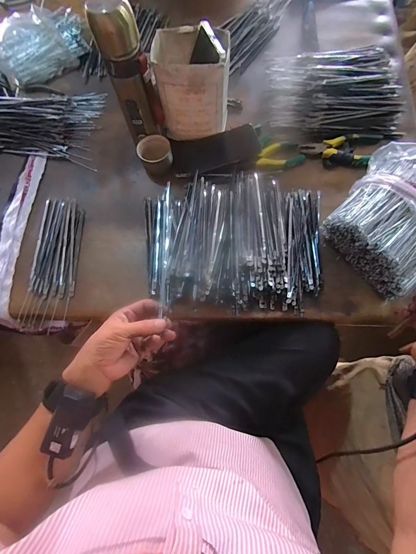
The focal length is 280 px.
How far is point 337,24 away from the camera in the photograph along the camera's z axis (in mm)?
660

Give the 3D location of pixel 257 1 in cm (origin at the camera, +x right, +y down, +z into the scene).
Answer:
(11.9, -65.7, 67.0)

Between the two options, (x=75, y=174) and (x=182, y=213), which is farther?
(x=75, y=174)

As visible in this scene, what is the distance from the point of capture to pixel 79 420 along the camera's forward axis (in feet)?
0.977

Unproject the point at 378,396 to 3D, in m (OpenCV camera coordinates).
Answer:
(0.347, 0.242, 0.569)

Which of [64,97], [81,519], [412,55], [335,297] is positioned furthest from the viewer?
[412,55]

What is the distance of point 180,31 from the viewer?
1.544 feet

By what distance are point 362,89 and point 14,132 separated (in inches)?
28.42

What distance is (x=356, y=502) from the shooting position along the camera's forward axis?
0.606 metres

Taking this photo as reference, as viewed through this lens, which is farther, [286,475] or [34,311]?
[34,311]

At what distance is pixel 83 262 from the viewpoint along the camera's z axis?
0.517 m

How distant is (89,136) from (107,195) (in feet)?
0.516

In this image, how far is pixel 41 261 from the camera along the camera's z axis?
1.683ft

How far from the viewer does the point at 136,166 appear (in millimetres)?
583

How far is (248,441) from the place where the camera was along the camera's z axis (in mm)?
401

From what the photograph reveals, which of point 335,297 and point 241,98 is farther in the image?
point 241,98

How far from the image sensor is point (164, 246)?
504 mm

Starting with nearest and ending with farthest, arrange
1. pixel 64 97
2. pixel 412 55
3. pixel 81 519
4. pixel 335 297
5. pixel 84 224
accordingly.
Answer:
pixel 81 519 → pixel 335 297 → pixel 84 224 → pixel 64 97 → pixel 412 55

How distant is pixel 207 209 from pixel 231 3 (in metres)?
0.628

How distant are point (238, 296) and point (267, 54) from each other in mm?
584

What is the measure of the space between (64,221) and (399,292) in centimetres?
59.3

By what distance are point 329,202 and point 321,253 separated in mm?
108

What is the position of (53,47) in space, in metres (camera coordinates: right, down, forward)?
(-0.352, -0.525, 0.641)
